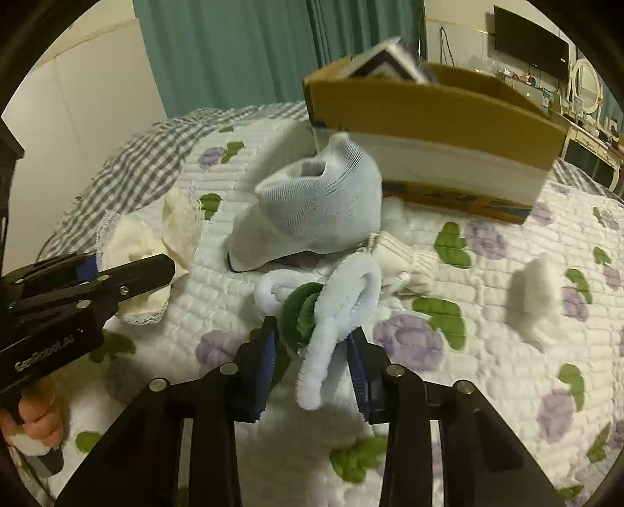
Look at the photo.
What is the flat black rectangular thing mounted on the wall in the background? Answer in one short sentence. It looks like a flat-screen television.
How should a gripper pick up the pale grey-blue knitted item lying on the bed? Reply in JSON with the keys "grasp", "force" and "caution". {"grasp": "pinch a fold of the fabric near the top", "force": "light but firm", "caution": "avoid catching the bed cover or nearby items"}
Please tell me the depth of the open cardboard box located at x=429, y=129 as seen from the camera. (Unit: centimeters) 13.5 cm.
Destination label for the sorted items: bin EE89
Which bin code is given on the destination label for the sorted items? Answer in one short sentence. The sorted items go to bin EE89.
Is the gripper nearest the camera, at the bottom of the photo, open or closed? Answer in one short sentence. The gripper is open, with a gap between its two jaws.
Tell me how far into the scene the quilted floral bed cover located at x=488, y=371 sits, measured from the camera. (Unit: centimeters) 10.5 cm.
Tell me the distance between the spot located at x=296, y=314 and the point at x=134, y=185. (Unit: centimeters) 32.9 cm.
